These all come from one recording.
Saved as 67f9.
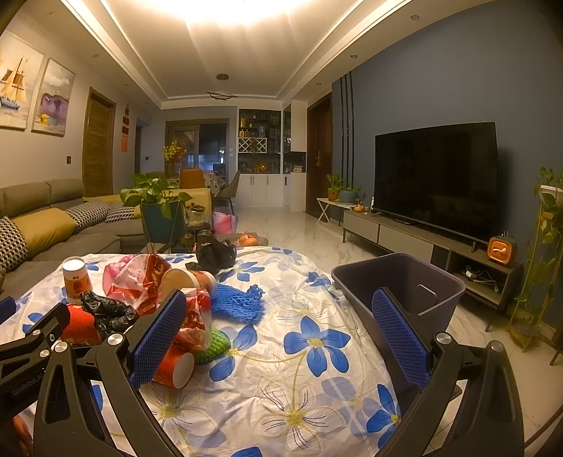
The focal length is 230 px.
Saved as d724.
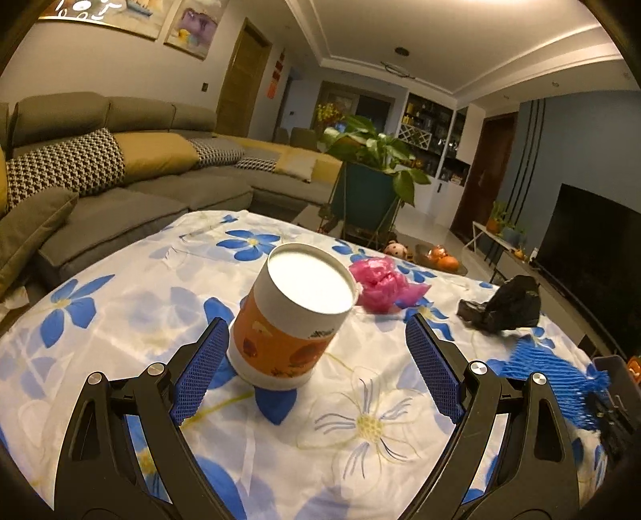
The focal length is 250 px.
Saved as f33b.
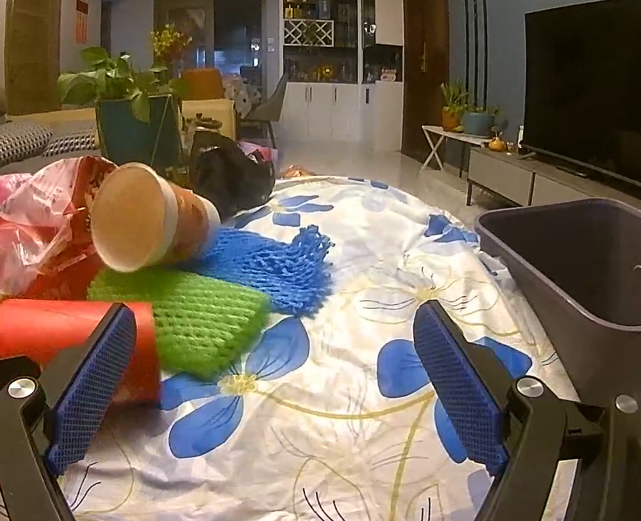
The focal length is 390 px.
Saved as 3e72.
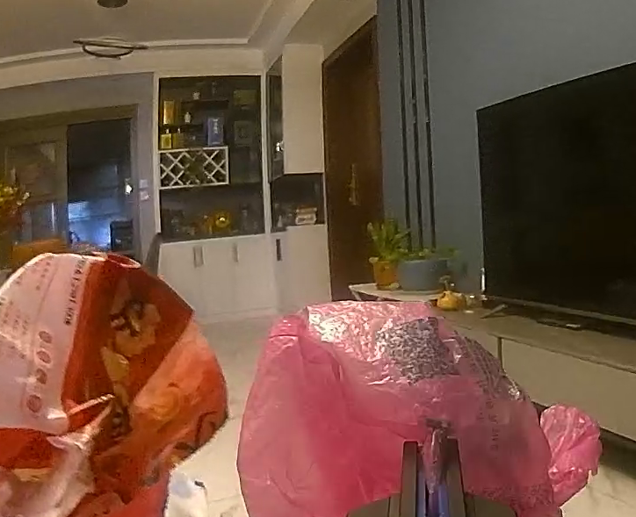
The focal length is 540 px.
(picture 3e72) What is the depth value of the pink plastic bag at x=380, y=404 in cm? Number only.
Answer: 12
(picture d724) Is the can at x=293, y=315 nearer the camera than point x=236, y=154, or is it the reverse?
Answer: can at x=293, y=315
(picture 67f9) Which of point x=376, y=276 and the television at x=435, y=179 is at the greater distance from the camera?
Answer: television at x=435, y=179
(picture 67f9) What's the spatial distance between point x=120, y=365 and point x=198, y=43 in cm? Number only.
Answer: 351
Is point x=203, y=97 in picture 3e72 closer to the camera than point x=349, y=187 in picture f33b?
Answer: no
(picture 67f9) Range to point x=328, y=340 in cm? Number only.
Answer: 30
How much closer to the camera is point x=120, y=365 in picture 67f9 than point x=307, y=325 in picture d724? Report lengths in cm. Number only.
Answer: 7
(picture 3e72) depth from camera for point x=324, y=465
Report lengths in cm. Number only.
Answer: 12
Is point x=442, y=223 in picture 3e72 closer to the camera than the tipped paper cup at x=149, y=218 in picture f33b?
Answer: no
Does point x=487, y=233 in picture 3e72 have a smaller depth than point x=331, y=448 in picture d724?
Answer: no
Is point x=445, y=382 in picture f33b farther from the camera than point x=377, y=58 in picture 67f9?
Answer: no
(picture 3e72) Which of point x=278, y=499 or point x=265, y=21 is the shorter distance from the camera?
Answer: point x=278, y=499
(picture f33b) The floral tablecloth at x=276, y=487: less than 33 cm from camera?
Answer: yes
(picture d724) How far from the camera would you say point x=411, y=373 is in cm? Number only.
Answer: 19
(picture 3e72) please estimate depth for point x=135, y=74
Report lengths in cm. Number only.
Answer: 487
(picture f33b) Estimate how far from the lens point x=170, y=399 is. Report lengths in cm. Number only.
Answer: 19
